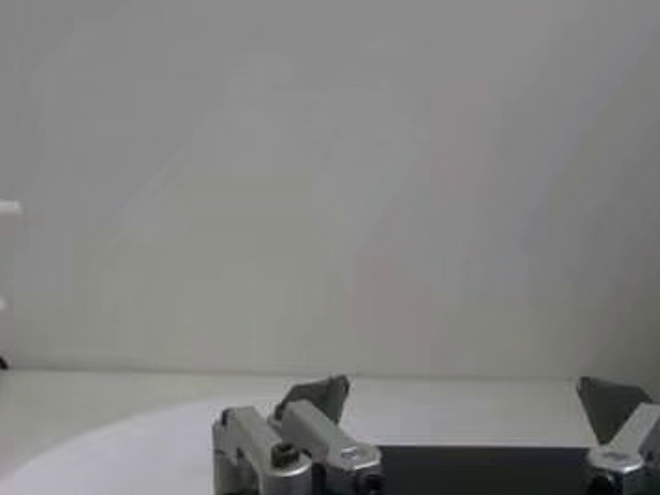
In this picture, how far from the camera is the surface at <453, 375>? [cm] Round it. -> 69
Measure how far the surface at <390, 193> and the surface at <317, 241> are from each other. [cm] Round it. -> 10
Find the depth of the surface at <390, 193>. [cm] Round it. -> 67
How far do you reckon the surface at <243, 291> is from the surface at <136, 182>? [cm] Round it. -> 16
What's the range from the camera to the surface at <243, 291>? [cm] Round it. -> 69
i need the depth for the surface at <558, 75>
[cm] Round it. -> 64
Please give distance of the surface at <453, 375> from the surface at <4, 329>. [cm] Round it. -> 49
